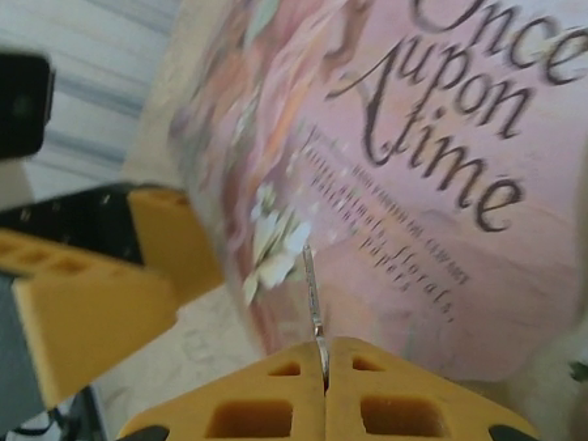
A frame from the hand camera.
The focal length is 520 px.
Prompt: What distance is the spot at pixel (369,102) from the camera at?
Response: 12.3 cm.

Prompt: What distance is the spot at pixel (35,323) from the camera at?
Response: 13.8 cm.

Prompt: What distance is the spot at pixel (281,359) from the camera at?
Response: 8.5 cm.

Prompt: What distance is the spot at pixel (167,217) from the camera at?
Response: 22.3 cm.

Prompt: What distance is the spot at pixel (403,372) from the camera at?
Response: 8.0 cm.

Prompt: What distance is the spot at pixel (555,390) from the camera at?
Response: 7.3 cm.

